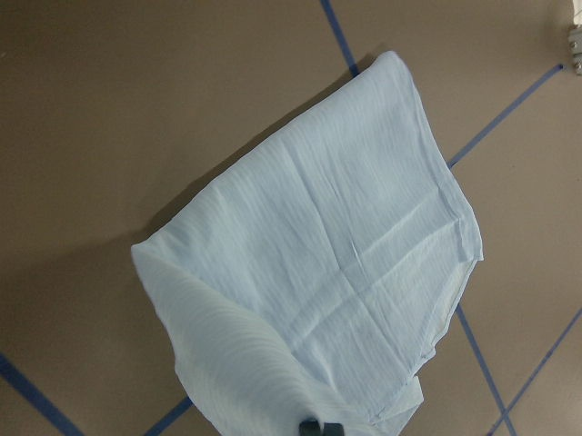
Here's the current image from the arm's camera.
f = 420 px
Along the viewing direction, how far away is the point at (352, 279)?
(A) 77 cm (B) 131 cm (C) 27 cm (D) 46 cm
D
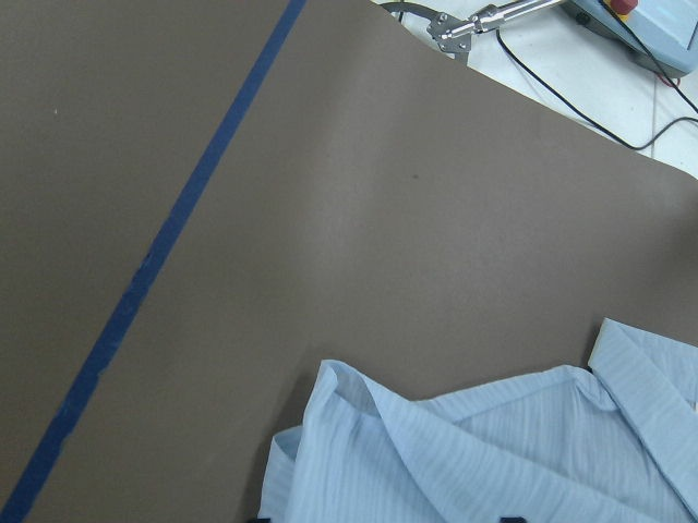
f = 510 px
Along the viewing direction, how far away is the point at (293, 359)?
(A) 28 cm (B) 55 cm (C) 14 cm (D) 108 cm
A
